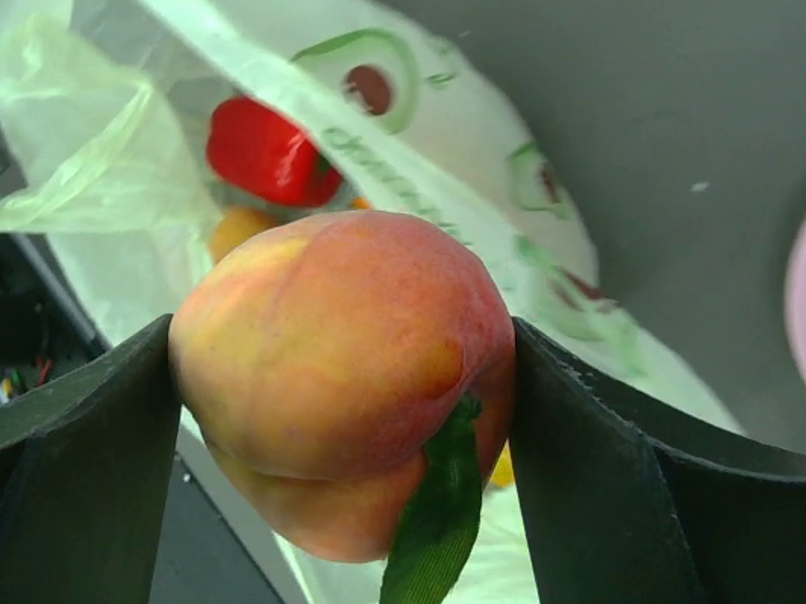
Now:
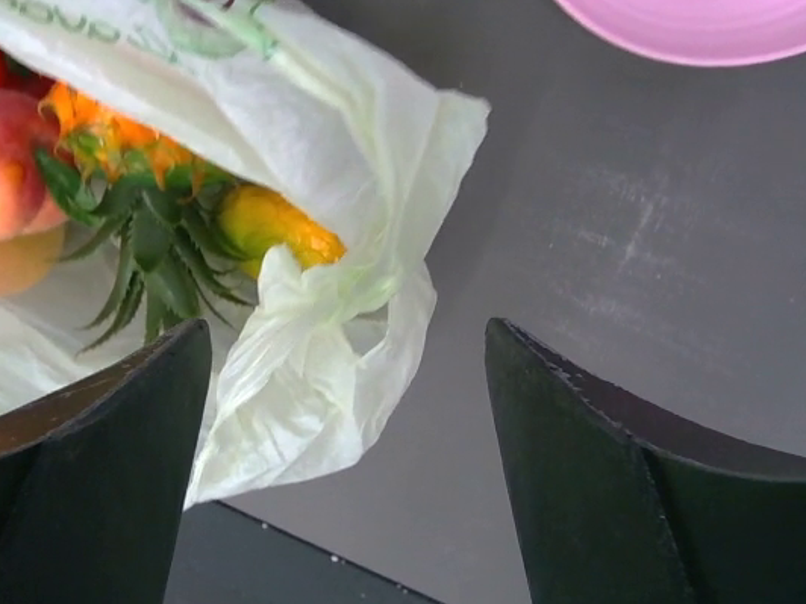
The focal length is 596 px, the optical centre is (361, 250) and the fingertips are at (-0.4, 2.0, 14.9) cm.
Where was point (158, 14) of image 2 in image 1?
[529, 285]
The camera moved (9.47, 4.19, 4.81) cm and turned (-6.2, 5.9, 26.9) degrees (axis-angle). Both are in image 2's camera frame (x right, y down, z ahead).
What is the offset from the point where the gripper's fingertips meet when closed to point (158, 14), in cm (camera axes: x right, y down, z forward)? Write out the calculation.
Same point in image 1: (529, 285)
Lens distortion: small
Corrected for the turn = (529, 285) rotated by (6.2, -5.9, -26.9) degrees = (450, 158)
Disparity in x = 450 − 158 = 292 px
Pixels from centre = 450 − 361 = 89 px
Depth = (focal length × move right − pixels from centre × move ahead) ÷ disparity = (596 × 9.47 − 89 × 4.81) ÷ 292 = (5644.12 − 428.09) ÷ 292 = 5216.03 ÷ 292 = 17.9 cm
Right of the camera = (x − centre x) × depth ÷ focal length = (158 − 361) × 17.9 ÷ 596 = -6.1 cm
Down from the camera = (y − centre y) × depth ÷ focal length = (14 − 250) × 17.9 ÷ 596 = -7.1 cm
Offset = (right, down, depth) − fingertips = (-6.1, -7.1, 17.9) − (-0.4, 2.0, 14.9) = (-5.7, -9.1, 3.0) cm
Between the fingers? no
